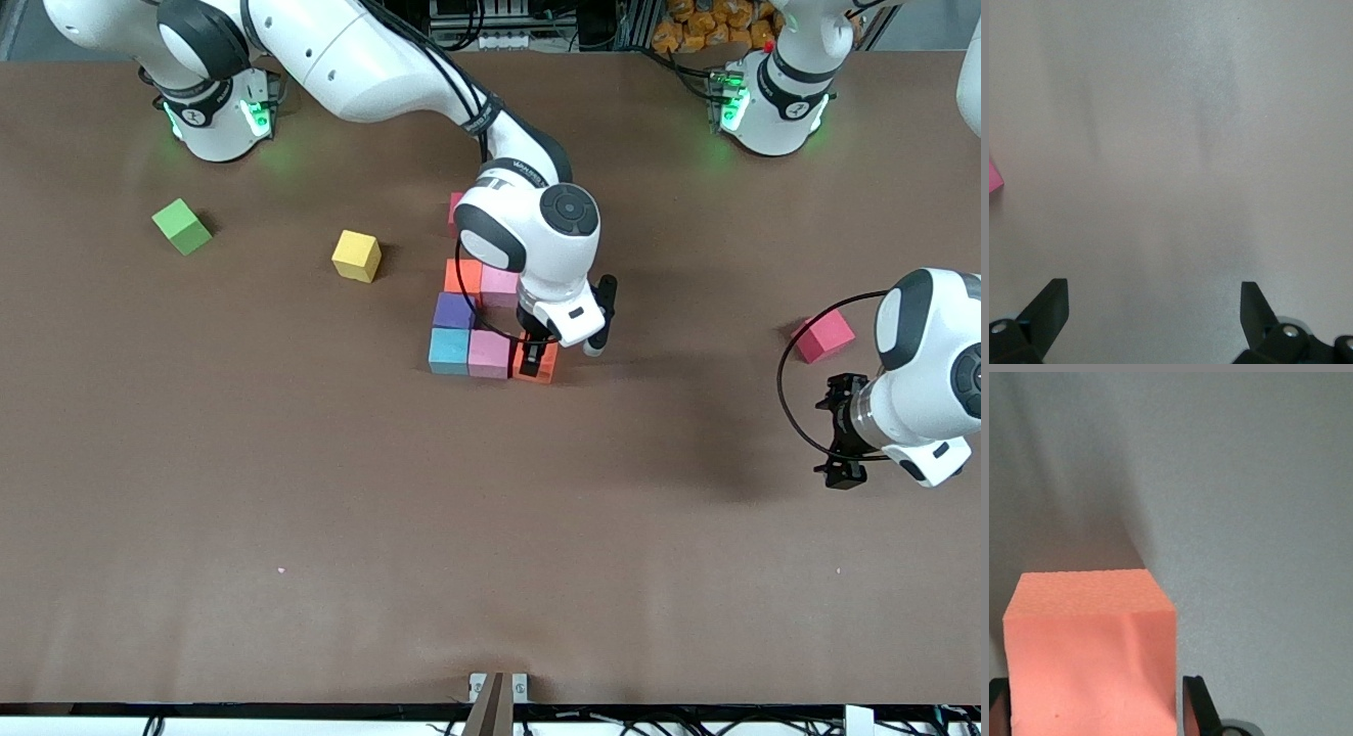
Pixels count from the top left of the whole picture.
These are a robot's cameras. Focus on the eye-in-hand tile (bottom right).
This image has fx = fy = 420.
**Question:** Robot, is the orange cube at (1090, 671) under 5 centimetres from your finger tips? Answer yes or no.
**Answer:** yes

